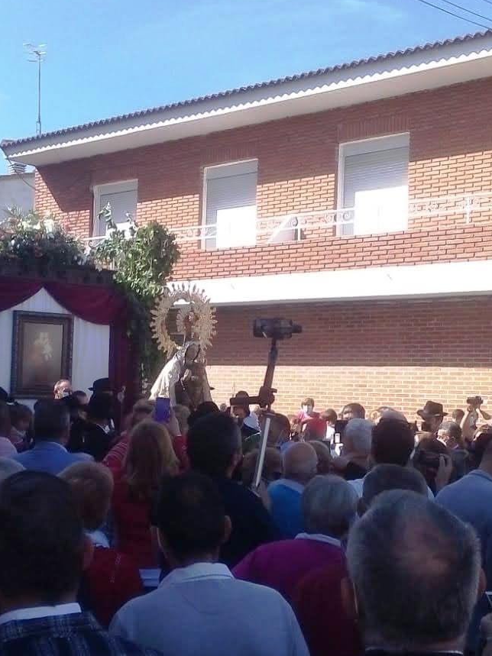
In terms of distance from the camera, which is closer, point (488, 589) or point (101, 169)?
point (488, 589)

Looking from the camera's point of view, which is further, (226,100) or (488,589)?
(226,100)

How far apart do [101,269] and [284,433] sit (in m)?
5.19

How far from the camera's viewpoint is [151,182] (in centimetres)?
1922

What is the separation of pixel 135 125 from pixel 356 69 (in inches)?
179

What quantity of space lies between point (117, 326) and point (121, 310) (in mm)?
203

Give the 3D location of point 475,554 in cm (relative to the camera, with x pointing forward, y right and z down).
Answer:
(186, 41, 40)

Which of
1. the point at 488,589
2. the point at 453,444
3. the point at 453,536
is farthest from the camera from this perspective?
the point at 453,444

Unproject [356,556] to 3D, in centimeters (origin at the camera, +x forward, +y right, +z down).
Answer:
(185, 20, 41)

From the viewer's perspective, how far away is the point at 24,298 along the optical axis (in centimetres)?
1178

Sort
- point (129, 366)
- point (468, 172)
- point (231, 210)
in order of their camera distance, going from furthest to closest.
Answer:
point (231, 210)
point (468, 172)
point (129, 366)

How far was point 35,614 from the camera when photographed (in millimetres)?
2060

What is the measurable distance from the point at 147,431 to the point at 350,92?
475 inches

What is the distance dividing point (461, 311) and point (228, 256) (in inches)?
154

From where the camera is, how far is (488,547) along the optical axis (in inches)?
192

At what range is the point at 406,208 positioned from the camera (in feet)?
52.7

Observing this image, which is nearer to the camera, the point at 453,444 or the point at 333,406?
the point at 453,444

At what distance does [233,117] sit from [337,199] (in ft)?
7.45

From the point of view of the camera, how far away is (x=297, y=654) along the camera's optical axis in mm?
2740

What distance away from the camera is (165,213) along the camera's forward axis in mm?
18853

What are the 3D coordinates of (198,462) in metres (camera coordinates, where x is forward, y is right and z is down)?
(4.47, -0.20, 0.57)

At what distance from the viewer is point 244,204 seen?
1810cm

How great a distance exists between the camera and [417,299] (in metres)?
15.4
